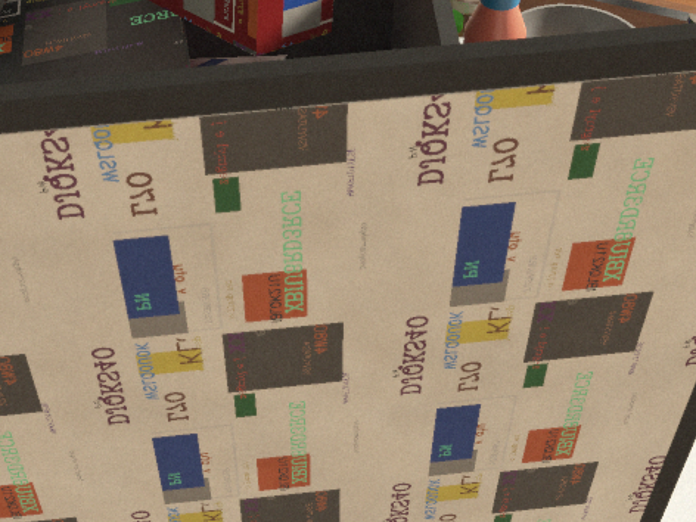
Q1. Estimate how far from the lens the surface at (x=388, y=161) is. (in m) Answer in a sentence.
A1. The distance from the camera to the surface at (x=388, y=161) comes out to 0.274 meters.

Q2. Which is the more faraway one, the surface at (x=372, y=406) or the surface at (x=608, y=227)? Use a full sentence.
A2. Between the surface at (x=372, y=406) and the surface at (x=608, y=227), the more distant from the lens is the surface at (x=372, y=406).

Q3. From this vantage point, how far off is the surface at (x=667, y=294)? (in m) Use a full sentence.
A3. In this image, the depth of the surface at (x=667, y=294) is roughly 0.331 meters.

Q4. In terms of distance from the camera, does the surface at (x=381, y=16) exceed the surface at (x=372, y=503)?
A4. Yes

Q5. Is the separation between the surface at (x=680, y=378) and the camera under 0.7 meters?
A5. Yes

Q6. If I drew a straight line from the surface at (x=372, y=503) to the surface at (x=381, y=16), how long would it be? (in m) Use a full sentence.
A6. The estimated distance from the surface at (x=381, y=16) to the surface at (x=372, y=503) is 0.581 meters.

